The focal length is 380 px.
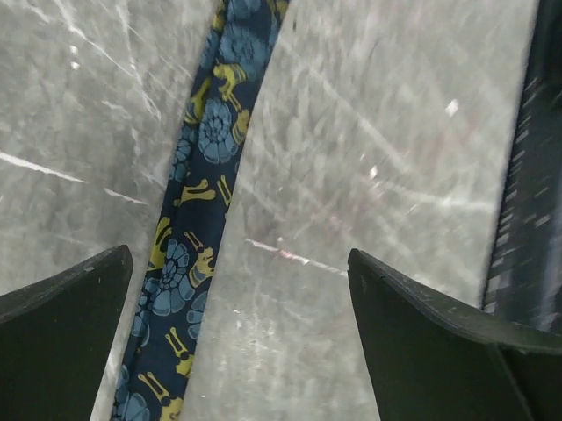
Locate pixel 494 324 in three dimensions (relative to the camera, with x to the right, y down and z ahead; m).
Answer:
(0.044, 0.024, 0.081)

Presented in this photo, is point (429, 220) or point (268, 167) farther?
point (429, 220)

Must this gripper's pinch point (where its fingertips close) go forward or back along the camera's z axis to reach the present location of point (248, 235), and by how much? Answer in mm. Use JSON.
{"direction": "forward", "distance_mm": 117}

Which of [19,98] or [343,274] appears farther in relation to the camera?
[343,274]

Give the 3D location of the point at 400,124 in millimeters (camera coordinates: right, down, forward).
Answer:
(99, -71, 324)

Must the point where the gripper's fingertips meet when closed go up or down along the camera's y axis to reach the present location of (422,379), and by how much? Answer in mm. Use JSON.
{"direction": "down", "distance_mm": 19}

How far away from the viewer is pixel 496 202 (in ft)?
1.173

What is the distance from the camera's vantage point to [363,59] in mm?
316

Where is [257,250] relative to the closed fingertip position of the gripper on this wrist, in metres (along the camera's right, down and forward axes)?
(0.000, 0.010, 0.119)

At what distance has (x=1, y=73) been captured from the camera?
0.707 ft

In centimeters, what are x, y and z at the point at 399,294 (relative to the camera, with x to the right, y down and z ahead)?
(3.0, 2.2, 10.0)

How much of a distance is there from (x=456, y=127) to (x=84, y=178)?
0.307 metres

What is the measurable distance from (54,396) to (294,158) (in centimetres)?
22.3

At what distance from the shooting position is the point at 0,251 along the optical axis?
207 millimetres

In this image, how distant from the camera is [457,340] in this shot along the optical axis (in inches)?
2.86

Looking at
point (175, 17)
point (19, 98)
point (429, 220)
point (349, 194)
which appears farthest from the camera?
point (429, 220)

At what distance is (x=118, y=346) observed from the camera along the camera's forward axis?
22.7 cm

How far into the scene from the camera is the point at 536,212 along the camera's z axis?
0.373m

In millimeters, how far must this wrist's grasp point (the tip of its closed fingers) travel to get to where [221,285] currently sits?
114

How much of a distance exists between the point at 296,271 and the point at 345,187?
7.7 centimetres

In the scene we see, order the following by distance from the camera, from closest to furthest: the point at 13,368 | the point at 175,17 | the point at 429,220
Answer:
the point at 13,368
the point at 175,17
the point at 429,220

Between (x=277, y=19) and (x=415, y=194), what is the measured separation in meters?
0.177

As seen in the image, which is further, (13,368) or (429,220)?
(429,220)

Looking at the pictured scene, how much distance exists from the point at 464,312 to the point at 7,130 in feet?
0.823

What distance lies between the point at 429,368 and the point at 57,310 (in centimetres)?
8.9

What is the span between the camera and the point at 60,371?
0.303 ft

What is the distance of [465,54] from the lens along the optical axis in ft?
1.182
